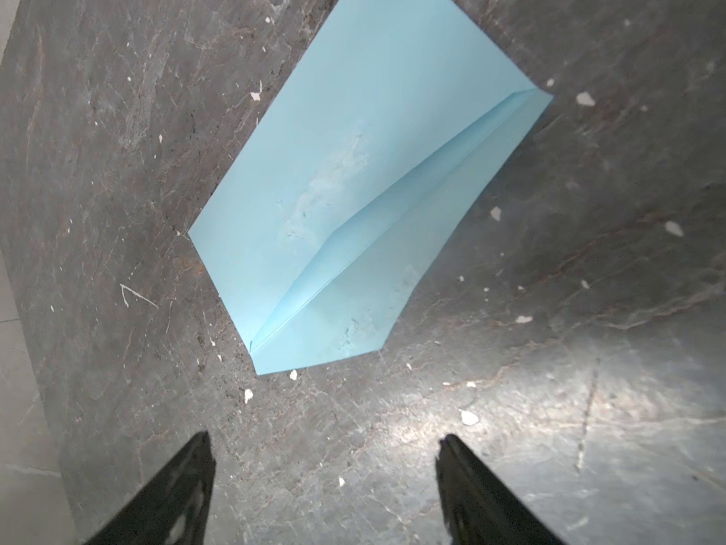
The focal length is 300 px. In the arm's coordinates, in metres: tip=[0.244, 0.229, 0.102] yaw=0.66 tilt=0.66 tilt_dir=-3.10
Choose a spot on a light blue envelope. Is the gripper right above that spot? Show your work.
Light blue envelope: pixel (404, 108)
Spot straight below the gripper: (409, 354)
Offset right in the picture ≈ -0.004 m
Offset up in the picture ≈ 0.122 m
Picture right, in the arm's axes = (cos(yaw), sin(yaw)) = (cos(0.66), sin(0.66)) = (0.790, 0.613)
Picture up, in the arm's axes = (-sin(yaw), cos(yaw)) = (-0.613, 0.790)
Move = offset right × picture right + offset up × picture up = -0.004 × (0.790, 0.613) + 0.122 × (-0.613, 0.790) = (-0.078, 0.094) m
Target = tip + move = (0.244, 0.229) + (-0.078, 0.094) = (0.166, 0.323) m
Length of the move = √((-0.078)² + 0.094²) = 0.122 m
Lined up (within 0.02 m)? 0.122 ≥ 0.02, so no
